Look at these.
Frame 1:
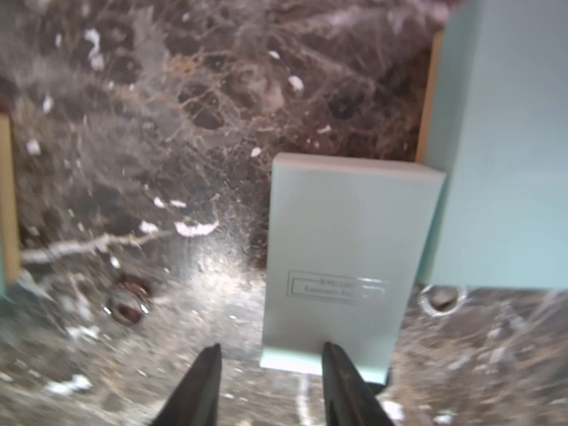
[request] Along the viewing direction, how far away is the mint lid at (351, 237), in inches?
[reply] 3.2
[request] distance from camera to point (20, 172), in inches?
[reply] 4.3
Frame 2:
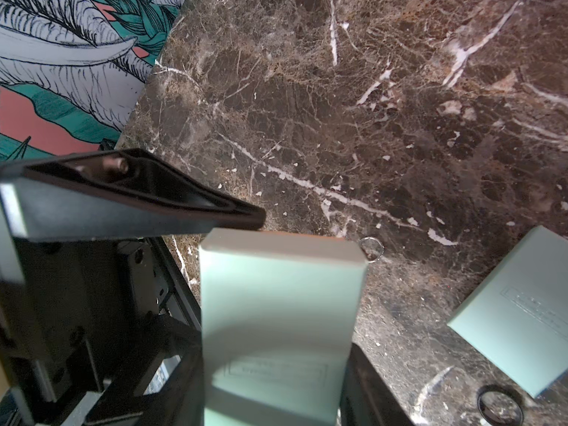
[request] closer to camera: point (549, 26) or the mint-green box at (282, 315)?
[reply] mint-green box at (282, 315)
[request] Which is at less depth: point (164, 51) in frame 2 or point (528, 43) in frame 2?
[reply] point (528, 43) in frame 2
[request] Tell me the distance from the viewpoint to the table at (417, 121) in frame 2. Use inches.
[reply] 9.2
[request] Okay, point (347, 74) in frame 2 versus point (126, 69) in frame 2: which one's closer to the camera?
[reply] point (347, 74) in frame 2
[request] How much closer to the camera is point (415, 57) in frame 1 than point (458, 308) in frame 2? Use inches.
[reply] 3.4
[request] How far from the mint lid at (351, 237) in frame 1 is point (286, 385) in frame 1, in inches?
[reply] 4.1
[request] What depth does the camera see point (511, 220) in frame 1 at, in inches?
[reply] 3.2
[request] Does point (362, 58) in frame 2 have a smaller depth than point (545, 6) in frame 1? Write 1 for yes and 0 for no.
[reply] 0
